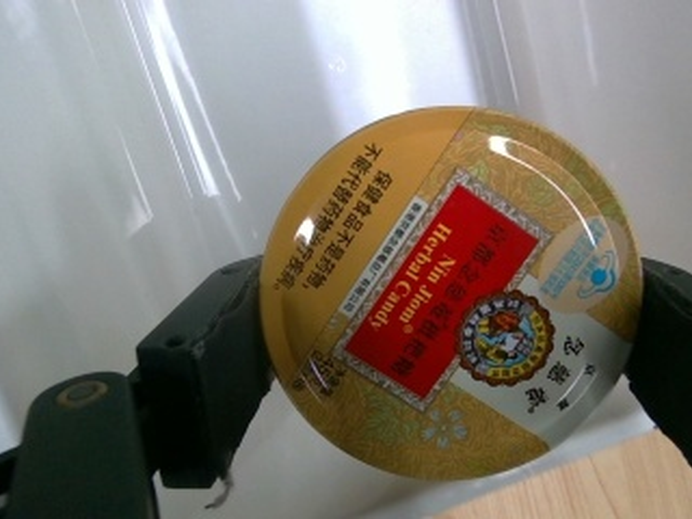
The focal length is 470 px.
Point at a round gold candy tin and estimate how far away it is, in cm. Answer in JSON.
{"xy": [453, 275], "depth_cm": 8.0}
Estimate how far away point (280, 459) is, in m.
0.221
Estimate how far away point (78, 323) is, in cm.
19.6
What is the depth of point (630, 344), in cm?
8.6
